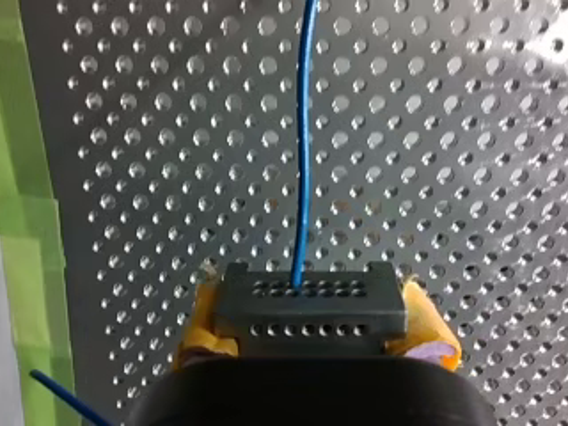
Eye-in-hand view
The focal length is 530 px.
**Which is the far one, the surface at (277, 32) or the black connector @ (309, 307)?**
the surface at (277, 32)

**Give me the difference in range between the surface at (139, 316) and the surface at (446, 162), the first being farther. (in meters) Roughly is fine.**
0.05 metres

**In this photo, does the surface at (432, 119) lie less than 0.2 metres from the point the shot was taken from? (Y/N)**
N

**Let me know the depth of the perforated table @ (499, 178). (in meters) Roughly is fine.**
0.30 metres

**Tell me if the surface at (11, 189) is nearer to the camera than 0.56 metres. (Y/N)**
Y

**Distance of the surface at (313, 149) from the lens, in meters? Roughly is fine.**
0.30 metres

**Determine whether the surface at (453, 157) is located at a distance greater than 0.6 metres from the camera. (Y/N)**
N

